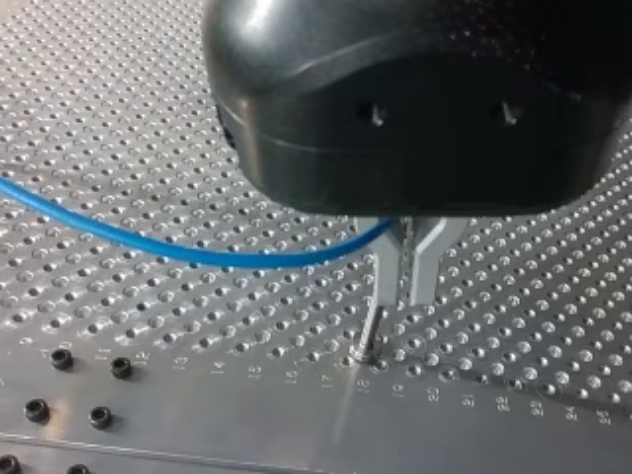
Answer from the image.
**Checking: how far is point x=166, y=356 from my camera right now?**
About 32.9 cm

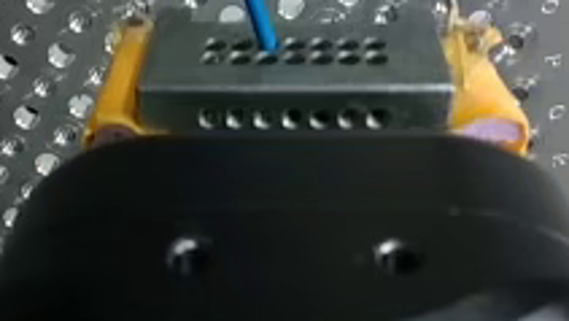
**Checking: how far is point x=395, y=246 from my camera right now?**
About 7.8 cm

